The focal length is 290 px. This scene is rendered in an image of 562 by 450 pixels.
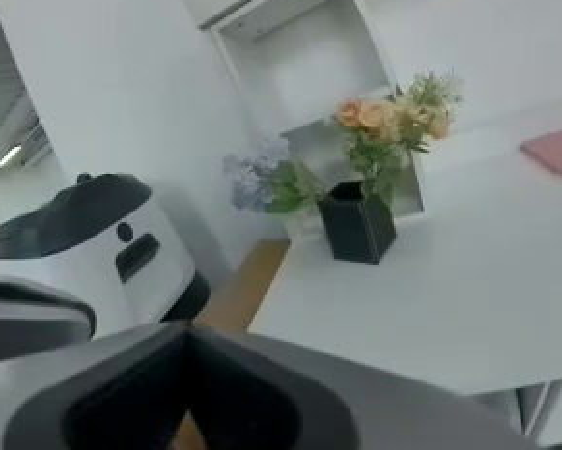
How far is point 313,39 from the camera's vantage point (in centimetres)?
66.4

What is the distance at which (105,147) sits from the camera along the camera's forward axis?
1008 millimetres

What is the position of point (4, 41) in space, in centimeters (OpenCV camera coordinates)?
(-210.3, -144.0, 133.6)

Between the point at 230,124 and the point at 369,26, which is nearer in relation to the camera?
the point at 369,26

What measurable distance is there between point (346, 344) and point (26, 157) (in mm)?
5733

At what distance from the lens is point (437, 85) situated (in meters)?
0.348

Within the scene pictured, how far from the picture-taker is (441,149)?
705mm

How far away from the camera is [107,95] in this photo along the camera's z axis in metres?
0.886

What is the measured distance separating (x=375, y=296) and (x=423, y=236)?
0.529ft

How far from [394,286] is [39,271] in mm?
688

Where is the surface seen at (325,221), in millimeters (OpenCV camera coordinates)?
(79, -6, 529)

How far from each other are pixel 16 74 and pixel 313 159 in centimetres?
316.4

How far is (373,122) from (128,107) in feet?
2.954

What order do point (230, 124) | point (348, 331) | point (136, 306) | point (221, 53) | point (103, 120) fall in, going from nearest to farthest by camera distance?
point (348, 331) < point (221, 53) < point (136, 306) < point (230, 124) < point (103, 120)

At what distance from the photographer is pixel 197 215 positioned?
1.025m

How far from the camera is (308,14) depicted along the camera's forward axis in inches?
25.00

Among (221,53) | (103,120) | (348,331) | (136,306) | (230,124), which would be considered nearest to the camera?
(348,331)

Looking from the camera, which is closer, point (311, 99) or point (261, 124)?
point (261, 124)

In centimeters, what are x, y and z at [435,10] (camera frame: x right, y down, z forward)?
(39.1, -47.4, 57.2)

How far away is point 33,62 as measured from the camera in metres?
0.896

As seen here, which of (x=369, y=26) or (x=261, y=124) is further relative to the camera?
(x=261, y=124)

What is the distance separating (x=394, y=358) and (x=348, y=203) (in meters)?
0.237

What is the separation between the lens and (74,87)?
0.908 meters
